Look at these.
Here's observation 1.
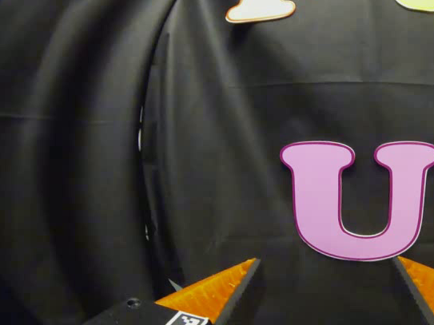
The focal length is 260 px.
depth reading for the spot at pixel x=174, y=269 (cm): 58
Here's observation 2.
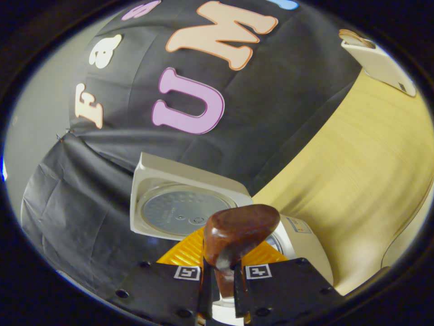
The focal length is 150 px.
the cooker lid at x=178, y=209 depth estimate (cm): 25
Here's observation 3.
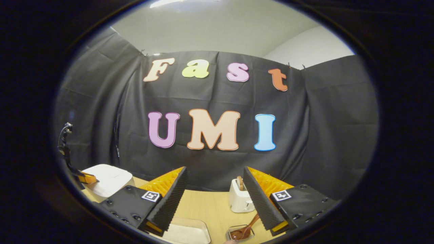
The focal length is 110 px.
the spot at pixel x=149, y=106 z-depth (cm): 77
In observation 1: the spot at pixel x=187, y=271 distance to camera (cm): 57
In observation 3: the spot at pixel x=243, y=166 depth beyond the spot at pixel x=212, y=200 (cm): 25
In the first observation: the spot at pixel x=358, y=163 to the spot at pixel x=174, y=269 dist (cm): 51
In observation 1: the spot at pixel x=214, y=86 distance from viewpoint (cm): 56
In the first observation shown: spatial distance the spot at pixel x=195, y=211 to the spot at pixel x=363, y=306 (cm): 44
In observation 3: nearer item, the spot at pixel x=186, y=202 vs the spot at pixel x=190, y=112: spot at pixel x=186, y=202
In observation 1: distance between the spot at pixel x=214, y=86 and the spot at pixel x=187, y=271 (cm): 49
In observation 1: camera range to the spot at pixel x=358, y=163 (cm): 42
